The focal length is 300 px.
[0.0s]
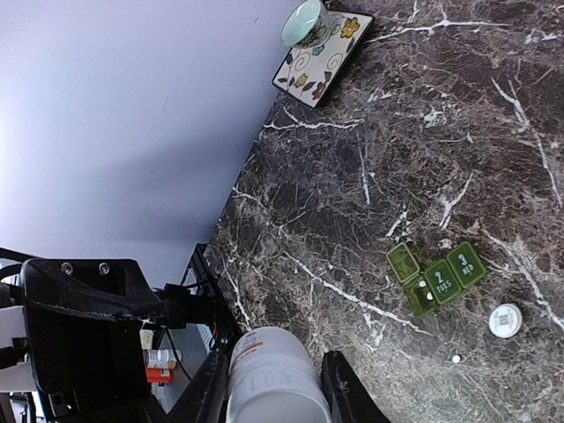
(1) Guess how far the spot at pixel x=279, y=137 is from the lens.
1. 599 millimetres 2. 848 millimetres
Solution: 1
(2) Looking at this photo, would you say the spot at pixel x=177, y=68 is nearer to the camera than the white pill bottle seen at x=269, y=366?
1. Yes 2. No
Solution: 2
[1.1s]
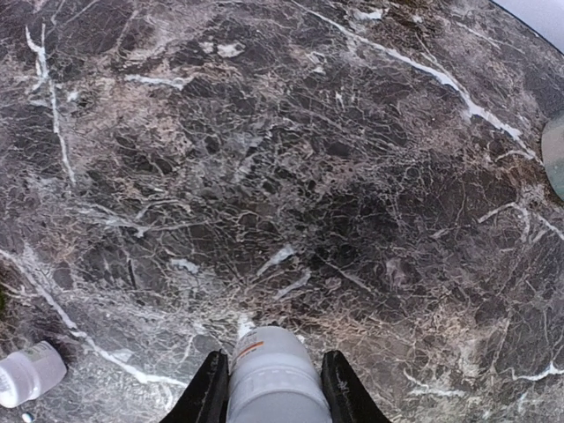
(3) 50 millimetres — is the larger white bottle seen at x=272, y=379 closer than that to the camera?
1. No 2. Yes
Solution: 1
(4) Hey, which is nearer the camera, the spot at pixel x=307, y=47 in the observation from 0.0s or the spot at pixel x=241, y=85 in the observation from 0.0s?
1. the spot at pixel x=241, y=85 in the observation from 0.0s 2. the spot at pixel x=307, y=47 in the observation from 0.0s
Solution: 2
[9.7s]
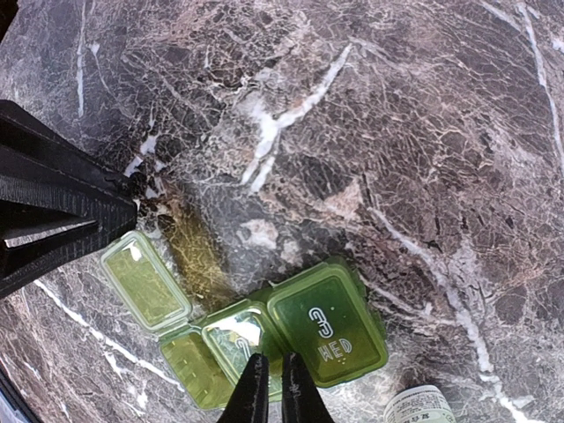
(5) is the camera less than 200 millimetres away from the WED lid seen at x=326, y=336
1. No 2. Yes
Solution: 2
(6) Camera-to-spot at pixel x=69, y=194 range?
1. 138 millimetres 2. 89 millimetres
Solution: 2
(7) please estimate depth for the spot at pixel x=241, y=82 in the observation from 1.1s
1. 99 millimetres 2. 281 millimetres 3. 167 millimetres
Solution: 3
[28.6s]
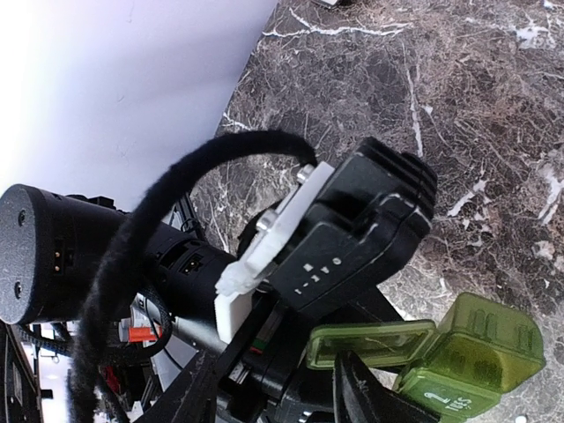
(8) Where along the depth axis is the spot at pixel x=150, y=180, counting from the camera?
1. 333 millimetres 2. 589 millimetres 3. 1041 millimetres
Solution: 2
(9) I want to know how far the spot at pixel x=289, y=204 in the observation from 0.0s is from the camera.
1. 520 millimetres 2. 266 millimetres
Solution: 1
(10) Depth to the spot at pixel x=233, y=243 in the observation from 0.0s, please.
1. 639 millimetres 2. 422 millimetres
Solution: 1
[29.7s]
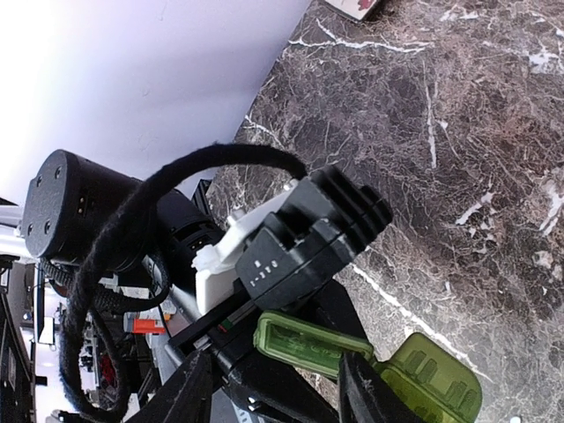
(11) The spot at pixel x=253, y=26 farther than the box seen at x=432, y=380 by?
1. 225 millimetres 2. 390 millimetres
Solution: 2
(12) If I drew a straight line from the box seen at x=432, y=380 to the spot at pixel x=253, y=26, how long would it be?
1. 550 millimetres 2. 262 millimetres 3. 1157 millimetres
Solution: 1
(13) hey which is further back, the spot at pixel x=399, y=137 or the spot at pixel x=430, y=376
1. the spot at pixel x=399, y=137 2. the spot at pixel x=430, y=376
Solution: 1
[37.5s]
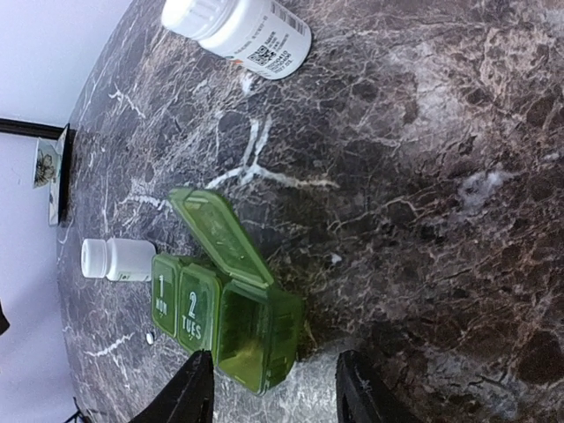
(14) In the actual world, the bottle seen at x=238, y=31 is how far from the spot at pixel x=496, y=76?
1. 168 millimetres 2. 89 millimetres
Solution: 2
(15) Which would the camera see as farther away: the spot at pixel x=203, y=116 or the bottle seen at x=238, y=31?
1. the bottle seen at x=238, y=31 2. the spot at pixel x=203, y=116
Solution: 2
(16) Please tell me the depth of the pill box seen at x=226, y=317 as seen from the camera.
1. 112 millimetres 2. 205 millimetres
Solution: 1
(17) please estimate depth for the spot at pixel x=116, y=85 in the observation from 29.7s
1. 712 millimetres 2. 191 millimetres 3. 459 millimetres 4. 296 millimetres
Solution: 3
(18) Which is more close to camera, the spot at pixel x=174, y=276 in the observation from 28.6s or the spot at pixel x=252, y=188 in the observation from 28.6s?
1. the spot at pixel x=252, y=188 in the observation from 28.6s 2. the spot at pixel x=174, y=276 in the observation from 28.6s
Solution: 2
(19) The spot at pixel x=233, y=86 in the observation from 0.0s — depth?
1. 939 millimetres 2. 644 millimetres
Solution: 2
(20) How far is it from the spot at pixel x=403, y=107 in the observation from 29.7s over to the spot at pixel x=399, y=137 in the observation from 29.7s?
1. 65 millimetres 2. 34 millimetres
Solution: 2
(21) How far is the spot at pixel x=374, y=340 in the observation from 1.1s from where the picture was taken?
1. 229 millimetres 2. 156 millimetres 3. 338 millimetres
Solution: 2
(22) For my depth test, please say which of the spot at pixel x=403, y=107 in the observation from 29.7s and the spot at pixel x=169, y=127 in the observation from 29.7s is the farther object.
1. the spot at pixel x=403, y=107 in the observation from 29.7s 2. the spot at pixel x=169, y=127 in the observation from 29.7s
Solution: 2
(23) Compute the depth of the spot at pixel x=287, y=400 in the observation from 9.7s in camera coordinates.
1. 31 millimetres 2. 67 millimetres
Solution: 2
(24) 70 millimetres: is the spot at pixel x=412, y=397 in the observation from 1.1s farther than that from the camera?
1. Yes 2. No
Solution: 1
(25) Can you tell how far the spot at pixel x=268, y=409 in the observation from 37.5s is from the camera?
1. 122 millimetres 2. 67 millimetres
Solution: 1
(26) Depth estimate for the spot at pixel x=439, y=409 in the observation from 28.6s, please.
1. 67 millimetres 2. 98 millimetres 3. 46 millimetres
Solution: 2
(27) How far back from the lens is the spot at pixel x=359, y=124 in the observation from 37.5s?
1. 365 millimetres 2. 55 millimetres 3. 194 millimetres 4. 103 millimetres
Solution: 4
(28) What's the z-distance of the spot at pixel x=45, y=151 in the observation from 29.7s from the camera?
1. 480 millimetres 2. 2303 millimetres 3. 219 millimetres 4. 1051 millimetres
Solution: 1
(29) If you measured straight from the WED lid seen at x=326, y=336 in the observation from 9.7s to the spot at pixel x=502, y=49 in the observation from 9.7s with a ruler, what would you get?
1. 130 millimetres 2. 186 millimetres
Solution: 1
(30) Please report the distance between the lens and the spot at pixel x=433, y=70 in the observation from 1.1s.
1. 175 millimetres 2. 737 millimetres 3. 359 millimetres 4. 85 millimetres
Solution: 1
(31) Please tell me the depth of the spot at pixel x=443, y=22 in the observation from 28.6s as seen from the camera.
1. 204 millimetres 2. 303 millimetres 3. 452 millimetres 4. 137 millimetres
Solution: 1
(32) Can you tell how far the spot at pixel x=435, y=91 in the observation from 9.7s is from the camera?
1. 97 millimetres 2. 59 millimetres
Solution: 1
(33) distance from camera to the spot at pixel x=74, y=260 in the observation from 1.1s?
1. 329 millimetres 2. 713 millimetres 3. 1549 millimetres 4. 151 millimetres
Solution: 4
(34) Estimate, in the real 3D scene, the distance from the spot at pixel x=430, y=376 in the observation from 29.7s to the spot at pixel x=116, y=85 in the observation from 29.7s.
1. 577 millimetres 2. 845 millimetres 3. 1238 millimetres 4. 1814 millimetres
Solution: 1
